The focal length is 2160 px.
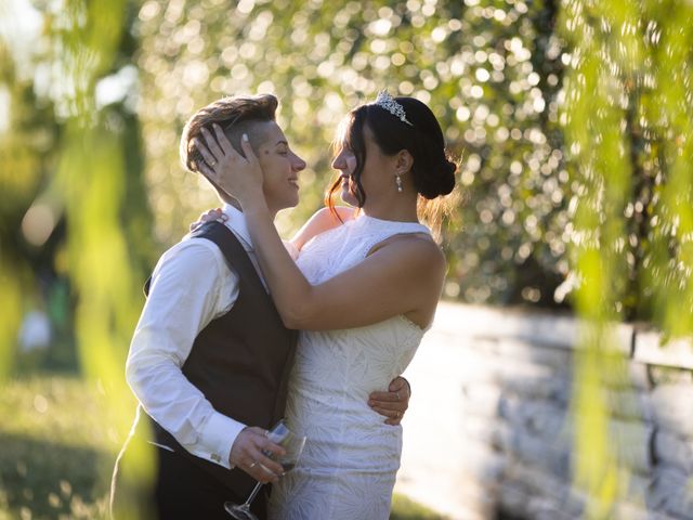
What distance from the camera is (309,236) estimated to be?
5840mm

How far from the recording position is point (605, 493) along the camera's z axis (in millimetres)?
2234

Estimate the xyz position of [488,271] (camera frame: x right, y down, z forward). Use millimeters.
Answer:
(837, 67, 12711)

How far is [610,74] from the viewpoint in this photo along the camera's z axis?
2.63m

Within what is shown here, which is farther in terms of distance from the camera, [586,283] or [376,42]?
[376,42]

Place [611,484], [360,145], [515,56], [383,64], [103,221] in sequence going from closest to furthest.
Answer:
[103,221] < [611,484] < [360,145] < [515,56] < [383,64]

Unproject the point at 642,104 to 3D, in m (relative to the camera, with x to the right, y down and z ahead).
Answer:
(0.40, -0.21, 2.89)

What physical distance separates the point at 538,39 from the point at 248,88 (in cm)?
415

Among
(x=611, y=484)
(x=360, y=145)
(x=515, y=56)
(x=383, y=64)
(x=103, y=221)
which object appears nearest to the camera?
(x=103, y=221)

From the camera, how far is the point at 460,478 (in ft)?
42.0

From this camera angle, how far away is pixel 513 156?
10406 mm

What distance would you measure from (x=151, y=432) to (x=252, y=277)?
40cm

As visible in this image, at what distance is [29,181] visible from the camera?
2.03 m

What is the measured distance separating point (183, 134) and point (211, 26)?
8.00m

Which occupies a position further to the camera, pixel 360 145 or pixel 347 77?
pixel 347 77

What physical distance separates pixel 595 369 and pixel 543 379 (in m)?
8.47

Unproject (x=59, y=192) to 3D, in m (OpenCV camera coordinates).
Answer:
(-0.25, -0.06, 1.87)

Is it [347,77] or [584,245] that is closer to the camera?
[584,245]

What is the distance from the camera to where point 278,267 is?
4461 mm

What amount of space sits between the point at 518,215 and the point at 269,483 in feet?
20.2

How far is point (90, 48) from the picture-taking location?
6.38 ft

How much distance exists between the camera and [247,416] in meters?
4.46

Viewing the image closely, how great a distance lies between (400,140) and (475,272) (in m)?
8.08
